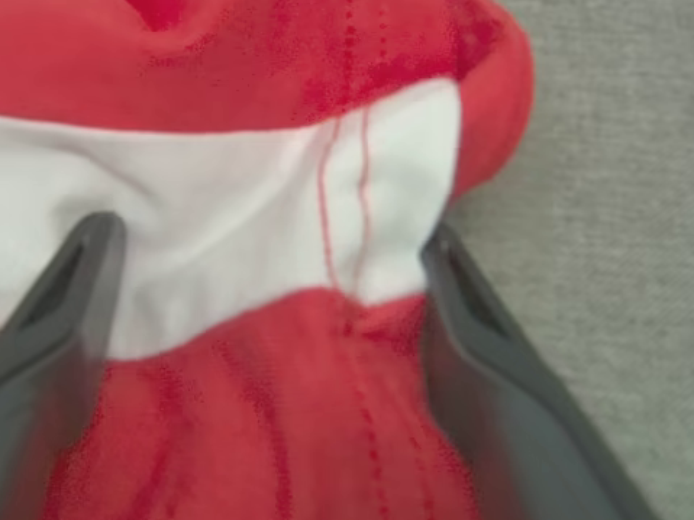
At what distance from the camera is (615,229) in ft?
0.399

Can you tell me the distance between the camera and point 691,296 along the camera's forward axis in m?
0.116

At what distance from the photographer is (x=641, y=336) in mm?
113

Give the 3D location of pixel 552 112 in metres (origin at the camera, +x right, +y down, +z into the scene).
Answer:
(0.038, -0.027, 0.133)

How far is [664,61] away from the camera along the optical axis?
0.138 metres

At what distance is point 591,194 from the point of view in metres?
0.125

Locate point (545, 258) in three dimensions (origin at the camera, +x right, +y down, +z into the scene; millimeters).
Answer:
(32, -1, 119)

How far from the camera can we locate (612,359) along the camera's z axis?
0.367 ft

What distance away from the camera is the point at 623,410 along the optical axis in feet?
0.357

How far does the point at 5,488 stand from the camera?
67mm

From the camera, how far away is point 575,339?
0.372 ft

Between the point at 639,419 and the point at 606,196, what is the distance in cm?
3.7

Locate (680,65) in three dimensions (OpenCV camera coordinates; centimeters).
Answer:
(6.3, -3.7, 13.7)
